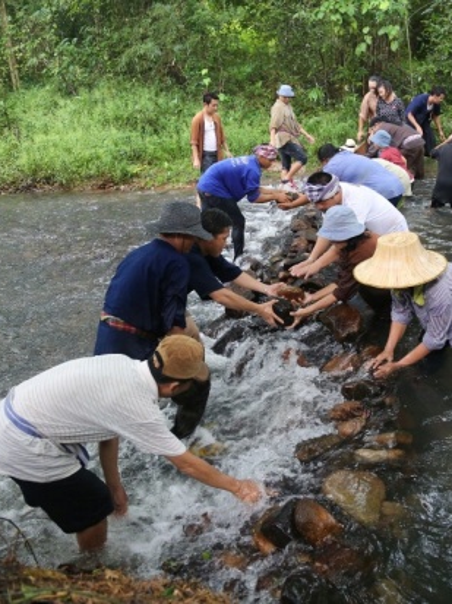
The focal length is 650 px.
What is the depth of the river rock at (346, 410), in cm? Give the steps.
Edges: (329, 416), (364, 405)
Physical span ≈ 28.7 cm
Apparent span = √((364 − 329)² + (416 − 405)²) = 37 px
Distance = focal length × physical span ÷ apparent span = 650 × 28.7 ÷ 37 = 504.2 cm
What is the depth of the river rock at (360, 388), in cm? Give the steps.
Edges: (340, 389), (385, 389)
Physical span ≈ 36.1 cm
Apparent span = 385 − 340 = 45 px
Distance = focal length × physical span ÷ apparent span = 650 × 36.1 ÷ 45 = 521.4 cm
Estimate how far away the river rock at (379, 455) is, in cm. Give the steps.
Edges: (353, 455), (404, 456)
Physical span ≈ 34.9 cm
Apparent span = √((404 − 353)² + (456 − 455)²) = 51 px
Distance = focal length × physical span ÷ apparent span = 650 × 34.9 ÷ 51 = 444.8 cm
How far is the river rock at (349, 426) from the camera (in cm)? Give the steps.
Edges: (336, 431), (366, 423)
Physical span ≈ 23.6 cm
Apparent span = √((366 − 336)² + (431 − 423)²) = 31 px
Distance = focal length × physical span ÷ apparent span = 650 × 23.6 ÷ 31 = 494.8 cm
